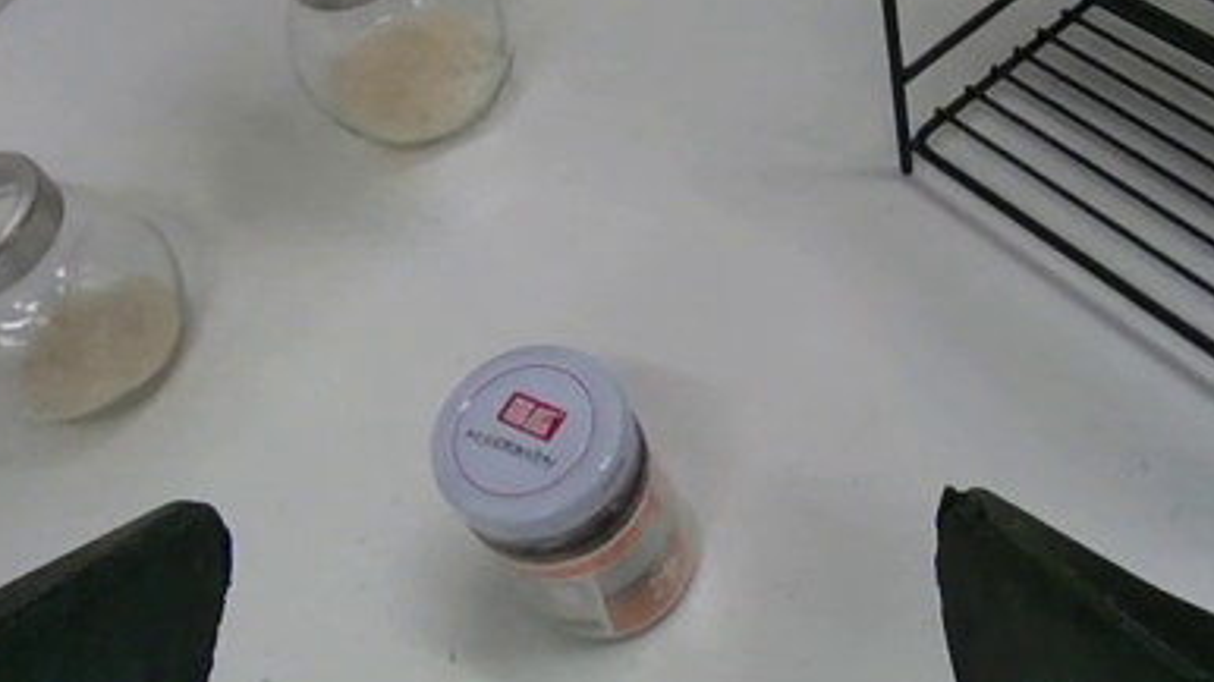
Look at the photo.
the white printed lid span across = 60mm
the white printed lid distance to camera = 363mm
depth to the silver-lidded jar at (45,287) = 494mm
